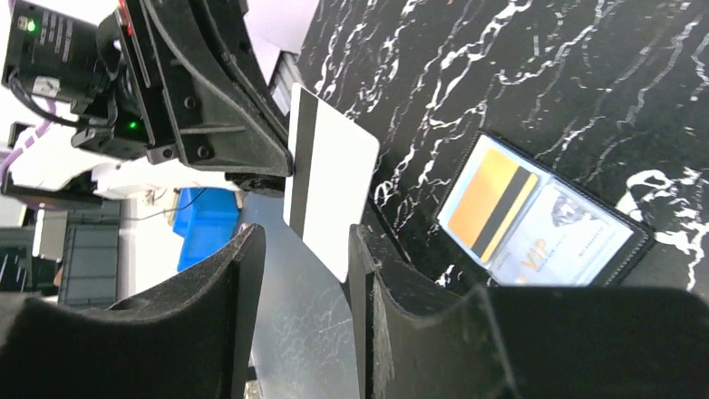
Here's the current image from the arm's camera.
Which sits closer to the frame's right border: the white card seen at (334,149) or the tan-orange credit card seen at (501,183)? the tan-orange credit card
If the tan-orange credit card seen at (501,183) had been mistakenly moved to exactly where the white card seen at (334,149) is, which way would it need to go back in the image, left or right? right
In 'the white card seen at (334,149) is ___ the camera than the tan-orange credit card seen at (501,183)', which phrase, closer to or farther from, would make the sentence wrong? farther from
